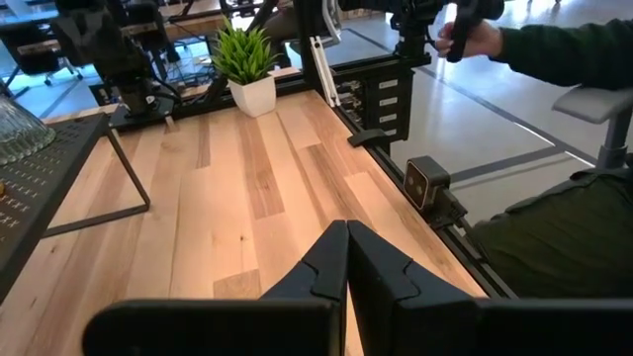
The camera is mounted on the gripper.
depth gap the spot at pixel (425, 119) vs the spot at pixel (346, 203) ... 227.6 centimetres
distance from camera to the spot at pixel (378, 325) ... 6.9 centimetres
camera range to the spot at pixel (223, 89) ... 74.6 centimetres
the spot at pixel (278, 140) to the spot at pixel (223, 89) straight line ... 25.0 centimetres
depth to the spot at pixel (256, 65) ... 62.8 centimetres
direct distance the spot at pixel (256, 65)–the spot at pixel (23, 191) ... 46.6 centimetres
